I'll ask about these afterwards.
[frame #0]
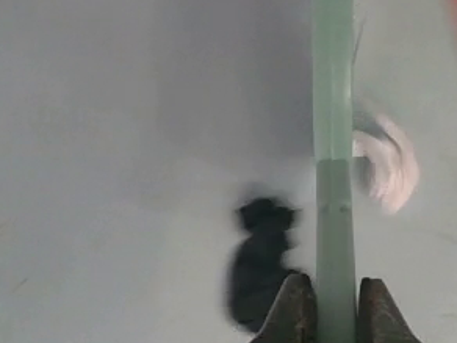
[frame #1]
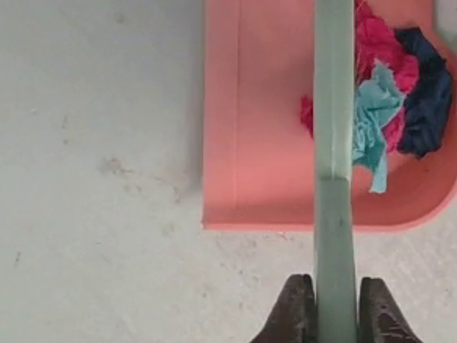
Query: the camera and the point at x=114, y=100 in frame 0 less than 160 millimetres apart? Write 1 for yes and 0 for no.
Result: 0
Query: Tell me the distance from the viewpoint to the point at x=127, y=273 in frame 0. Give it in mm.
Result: Roughly 331 millimetres
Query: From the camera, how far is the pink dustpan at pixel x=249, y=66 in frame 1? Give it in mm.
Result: Roughly 344 millimetres
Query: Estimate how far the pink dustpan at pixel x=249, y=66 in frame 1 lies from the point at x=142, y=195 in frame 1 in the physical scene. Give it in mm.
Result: Roughly 83 millimetres
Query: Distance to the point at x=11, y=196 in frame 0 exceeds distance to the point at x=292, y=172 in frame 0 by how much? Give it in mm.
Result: Roughly 50 millimetres
